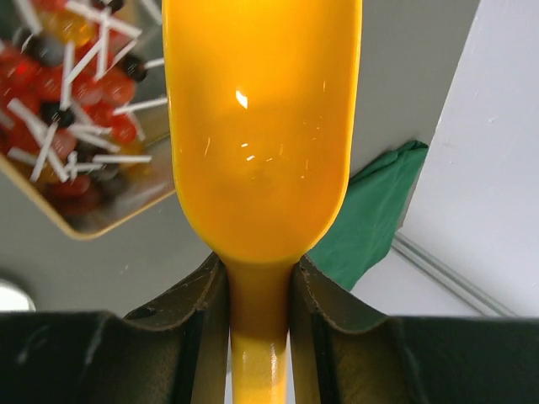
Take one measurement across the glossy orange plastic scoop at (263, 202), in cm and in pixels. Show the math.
Physical size ≈ 5.4 cm
Endpoints: (181, 202), (341, 202)
Size in the image = 341 - 181 = 160 px
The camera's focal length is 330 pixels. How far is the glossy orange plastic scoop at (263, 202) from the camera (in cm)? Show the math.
Distance from the camera = focal length · physical size / size in the image = 330 · 5.4 / 160 = 11.1 cm
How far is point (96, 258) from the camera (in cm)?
23.0
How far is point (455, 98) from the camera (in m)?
0.46
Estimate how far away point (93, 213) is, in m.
0.17
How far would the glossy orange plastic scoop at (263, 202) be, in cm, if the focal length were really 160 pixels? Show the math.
Distance from the camera = focal length · physical size / size in the image = 160 · 5.4 / 160 = 5.4 cm
